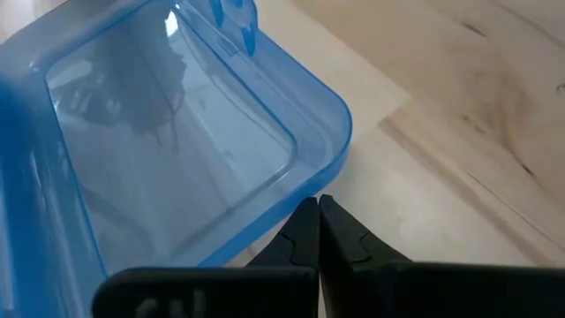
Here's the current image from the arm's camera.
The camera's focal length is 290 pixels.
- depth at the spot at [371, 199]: 0.121 m
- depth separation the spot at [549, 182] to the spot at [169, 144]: 0.061 m
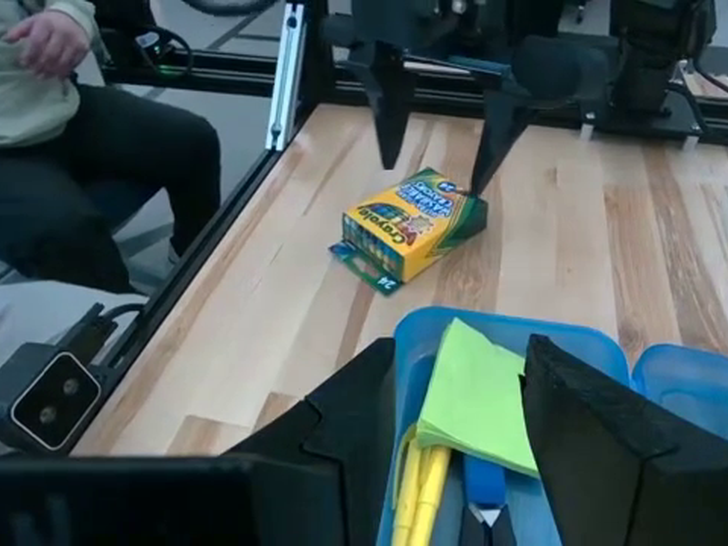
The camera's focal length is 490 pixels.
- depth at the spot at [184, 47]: 0.656 m
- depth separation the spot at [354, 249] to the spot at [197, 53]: 0.252 m
